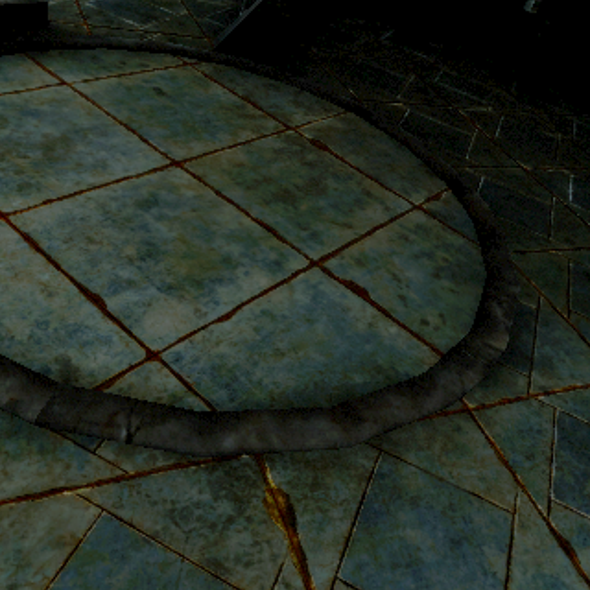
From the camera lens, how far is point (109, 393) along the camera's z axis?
1987mm

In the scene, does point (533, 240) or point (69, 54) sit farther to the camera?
point (69, 54)

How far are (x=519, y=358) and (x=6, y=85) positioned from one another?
3.18 m

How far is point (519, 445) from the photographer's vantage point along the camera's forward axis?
7.67 feet

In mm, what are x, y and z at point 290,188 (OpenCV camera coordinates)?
(-32, -596, 3366)

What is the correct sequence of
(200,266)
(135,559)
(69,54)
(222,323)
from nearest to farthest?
1. (135,559)
2. (222,323)
3. (200,266)
4. (69,54)

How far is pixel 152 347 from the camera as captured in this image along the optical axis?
7.28ft

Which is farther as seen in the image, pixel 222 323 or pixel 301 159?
pixel 301 159

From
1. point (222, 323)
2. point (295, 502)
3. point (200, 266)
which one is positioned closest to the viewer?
point (295, 502)

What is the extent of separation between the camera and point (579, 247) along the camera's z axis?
3725 millimetres

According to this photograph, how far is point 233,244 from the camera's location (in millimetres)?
2838

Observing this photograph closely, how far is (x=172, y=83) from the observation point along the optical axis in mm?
4008

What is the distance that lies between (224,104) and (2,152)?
154 cm

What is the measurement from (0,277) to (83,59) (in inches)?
88.2

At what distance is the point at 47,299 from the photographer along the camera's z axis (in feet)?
7.43

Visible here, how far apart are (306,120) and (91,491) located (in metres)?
3.05

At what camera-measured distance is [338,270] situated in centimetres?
290

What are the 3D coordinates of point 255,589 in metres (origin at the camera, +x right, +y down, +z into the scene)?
(-0.12, 0.84, 1.65)

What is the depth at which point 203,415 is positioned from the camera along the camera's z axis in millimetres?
2016

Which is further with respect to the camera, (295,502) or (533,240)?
(533,240)

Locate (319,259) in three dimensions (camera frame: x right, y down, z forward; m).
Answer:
(0.12, -0.17, 2.93)

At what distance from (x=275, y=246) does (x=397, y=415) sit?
1.08 metres

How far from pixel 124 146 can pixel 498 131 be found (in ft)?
10.2
